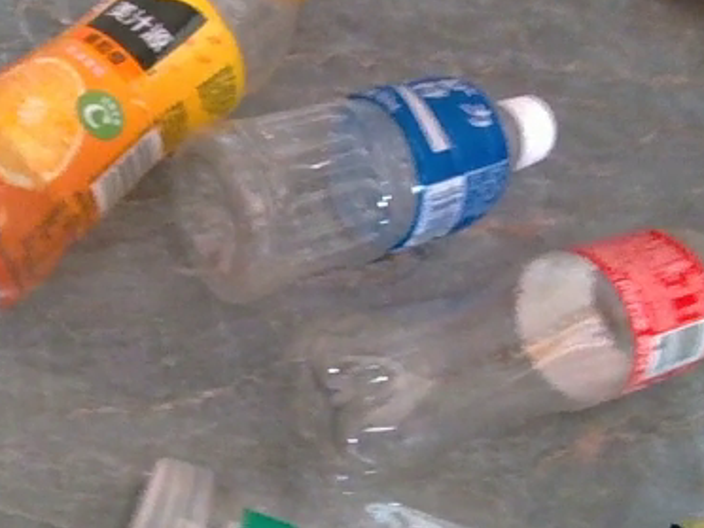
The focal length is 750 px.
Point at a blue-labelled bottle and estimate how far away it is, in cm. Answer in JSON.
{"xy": [292, 195], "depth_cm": 24.3}
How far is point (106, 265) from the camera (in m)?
0.283
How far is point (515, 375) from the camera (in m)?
0.276
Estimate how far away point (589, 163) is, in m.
0.375
